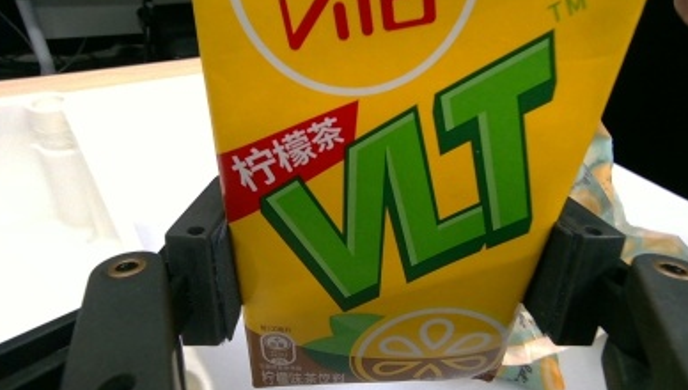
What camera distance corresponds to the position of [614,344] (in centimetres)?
6.5

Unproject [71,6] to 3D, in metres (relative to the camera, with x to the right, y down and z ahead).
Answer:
(-0.964, -0.669, 1.362)

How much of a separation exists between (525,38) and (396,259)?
0.044 m

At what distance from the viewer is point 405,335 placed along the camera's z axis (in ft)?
0.286

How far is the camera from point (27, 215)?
0.220 m

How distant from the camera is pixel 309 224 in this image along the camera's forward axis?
2.85 inches

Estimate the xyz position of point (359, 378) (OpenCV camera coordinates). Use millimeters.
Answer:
(4, 46, 96)

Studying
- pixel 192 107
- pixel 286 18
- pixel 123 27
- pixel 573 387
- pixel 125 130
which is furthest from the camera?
pixel 123 27

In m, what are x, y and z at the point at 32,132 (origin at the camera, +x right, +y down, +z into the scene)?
(-0.161, -0.033, 0.200)

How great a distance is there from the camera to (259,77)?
60 millimetres

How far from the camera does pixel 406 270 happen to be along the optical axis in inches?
3.03

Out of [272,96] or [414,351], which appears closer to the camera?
[272,96]

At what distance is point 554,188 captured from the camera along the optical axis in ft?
0.220

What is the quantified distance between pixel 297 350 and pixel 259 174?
1.84 inches

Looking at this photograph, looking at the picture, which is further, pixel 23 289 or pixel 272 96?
pixel 23 289

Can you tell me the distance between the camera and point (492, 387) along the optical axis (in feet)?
0.635

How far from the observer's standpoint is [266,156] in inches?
2.60

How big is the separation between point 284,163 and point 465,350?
61 millimetres

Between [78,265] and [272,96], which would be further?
[78,265]

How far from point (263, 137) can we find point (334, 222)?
0.020m

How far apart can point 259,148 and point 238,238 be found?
0.067ft

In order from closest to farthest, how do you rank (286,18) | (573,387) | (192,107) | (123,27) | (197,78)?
(286,18)
(573,387)
(192,107)
(197,78)
(123,27)
